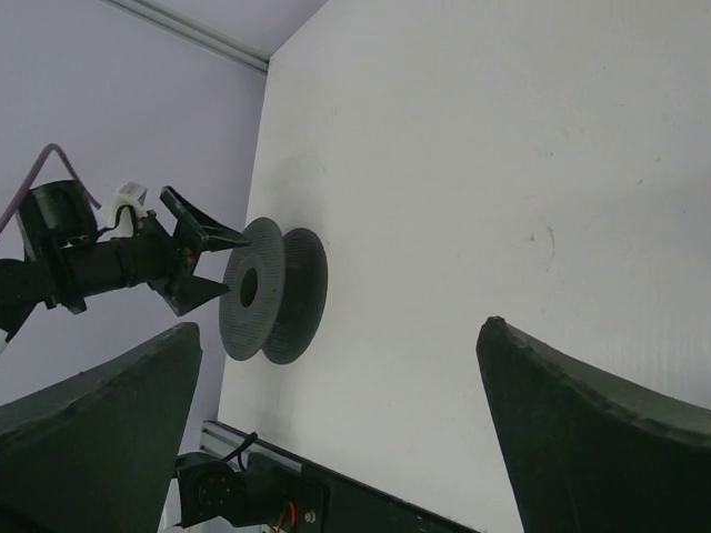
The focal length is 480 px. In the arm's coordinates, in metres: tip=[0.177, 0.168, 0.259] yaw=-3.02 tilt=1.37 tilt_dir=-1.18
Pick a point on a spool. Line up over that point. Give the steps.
Spool: at (271, 305)
Spot straight below the gripper: (668, 374)
Offset right in the picture ≈ -0.391 m
Offset up in the picture ≈ 0.122 m
Picture right, in the arm's axes = (cos(yaw), sin(yaw)) = (cos(-3.02), sin(-3.02)) = (-0.993, -0.121)
Picture up, in the arm's axes = (-sin(yaw), cos(yaw)) = (0.121, -0.993)
Move = offset right · picture right + offset up · picture up = -0.391 · (-0.993, -0.121) + 0.122 · (0.121, -0.993) = (0.403, -0.074) m
New position = tip + move = (0.177, 0.168) + (0.403, -0.074) = (0.580, 0.094) m
Distance to move = √(0.403² + (-0.074)²) = 0.410 m
Already lined up (within 0.02 m)? 0.410 ≥ 0.02, so no
